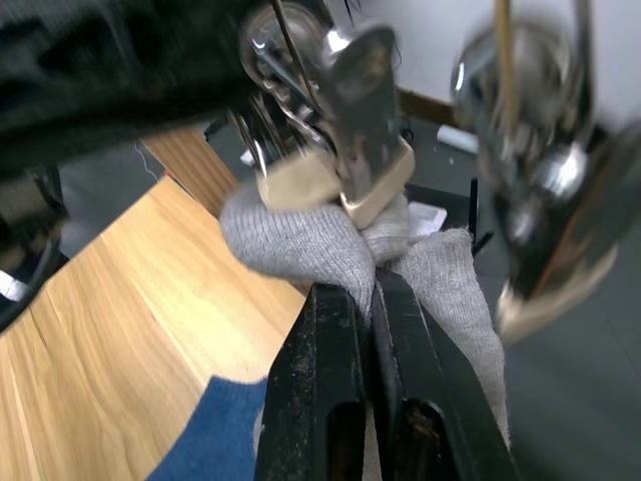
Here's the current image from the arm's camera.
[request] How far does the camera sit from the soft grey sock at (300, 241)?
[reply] I'd say 85 mm.
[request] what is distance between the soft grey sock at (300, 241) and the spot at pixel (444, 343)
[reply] Somewhere around 35 mm.
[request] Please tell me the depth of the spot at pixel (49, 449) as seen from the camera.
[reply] I'd say 316 mm.
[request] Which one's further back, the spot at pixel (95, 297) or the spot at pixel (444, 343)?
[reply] The spot at pixel (95, 297), I'd say.
